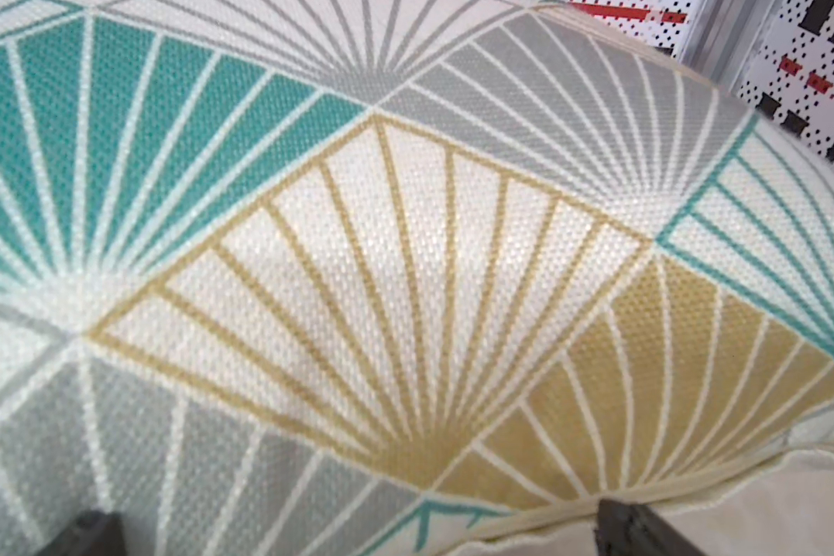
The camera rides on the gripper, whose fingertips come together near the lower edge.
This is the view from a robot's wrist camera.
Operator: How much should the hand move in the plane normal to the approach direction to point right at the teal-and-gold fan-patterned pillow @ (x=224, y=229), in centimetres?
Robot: Move 2.7 centimetres to the left and 4.6 centimetres up.
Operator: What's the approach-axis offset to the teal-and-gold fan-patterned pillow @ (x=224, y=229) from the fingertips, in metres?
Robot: Around 0.031 metres to go.
